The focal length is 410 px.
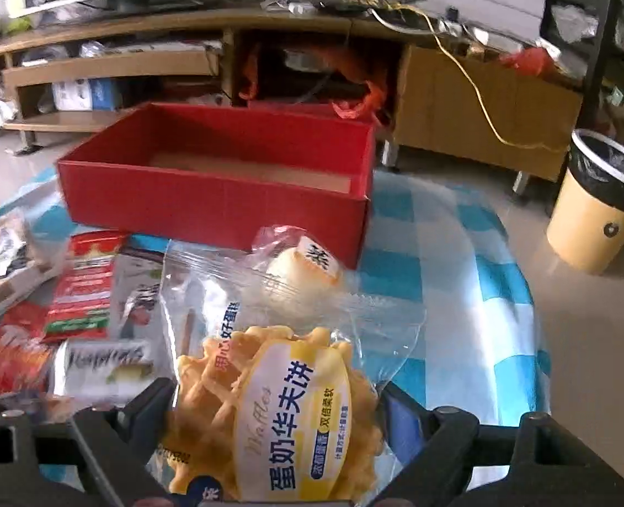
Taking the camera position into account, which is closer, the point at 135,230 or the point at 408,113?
the point at 135,230

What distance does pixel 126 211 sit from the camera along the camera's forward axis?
0.337 metres

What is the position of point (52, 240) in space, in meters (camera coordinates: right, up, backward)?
(-0.245, 0.018, -0.337)

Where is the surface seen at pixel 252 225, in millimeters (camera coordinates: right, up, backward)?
(-47, 23, -324)

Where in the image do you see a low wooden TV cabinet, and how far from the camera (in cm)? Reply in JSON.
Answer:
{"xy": [213, 46], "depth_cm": 82.8}

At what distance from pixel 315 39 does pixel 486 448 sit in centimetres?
99.0

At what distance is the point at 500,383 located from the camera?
262mm

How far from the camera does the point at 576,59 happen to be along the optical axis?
0.819 meters

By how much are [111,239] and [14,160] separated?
42.81 inches

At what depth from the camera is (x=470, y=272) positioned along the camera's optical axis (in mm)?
340

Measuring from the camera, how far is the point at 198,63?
826mm

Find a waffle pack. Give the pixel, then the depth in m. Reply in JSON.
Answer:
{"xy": [280, 415], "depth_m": 0.113}

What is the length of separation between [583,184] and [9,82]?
60.06 inches

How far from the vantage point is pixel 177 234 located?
0.343 metres

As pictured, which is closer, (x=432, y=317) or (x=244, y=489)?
(x=244, y=489)

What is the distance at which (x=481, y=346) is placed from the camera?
0.291 meters

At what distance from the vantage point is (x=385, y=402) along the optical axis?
0.120 meters

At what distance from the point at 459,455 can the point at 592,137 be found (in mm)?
1063

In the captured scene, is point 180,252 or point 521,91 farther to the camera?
point 521,91
